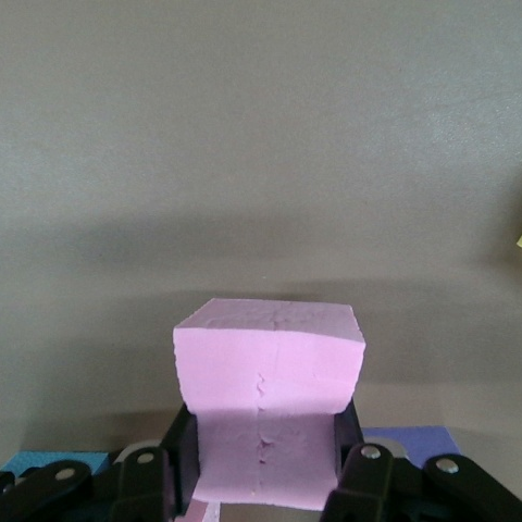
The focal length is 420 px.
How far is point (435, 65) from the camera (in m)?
0.218
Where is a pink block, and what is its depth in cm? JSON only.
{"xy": [268, 369], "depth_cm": 13.2}
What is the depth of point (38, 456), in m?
0.263
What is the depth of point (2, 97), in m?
0.228
